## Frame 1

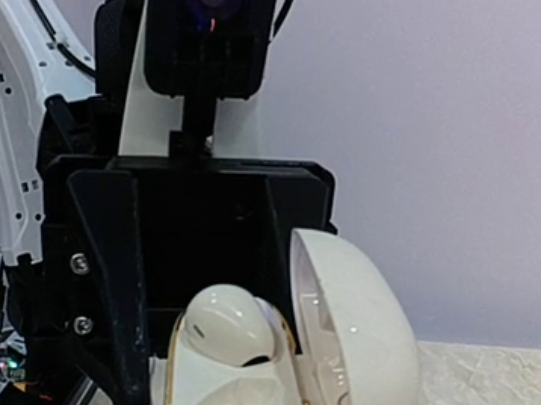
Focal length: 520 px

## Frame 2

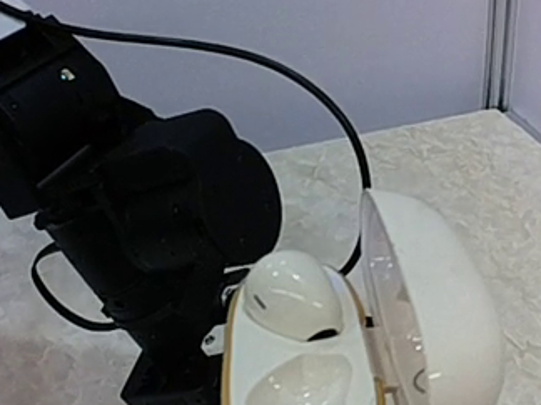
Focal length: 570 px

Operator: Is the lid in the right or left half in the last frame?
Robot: right
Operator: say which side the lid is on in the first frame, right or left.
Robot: right
